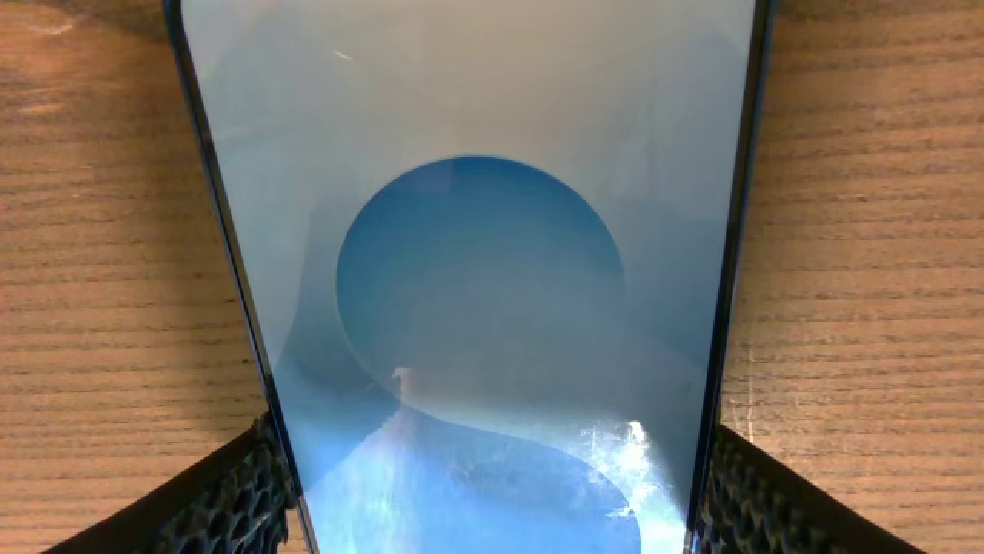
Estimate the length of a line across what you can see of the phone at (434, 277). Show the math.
Real size ≈ 7.9 cm
Endpoints: (236, 277), (734, 277)
Size in pixels = 734 − 236 = 498 px
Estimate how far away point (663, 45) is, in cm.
6.5
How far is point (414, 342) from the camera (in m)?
0.082
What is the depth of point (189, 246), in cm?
8.2
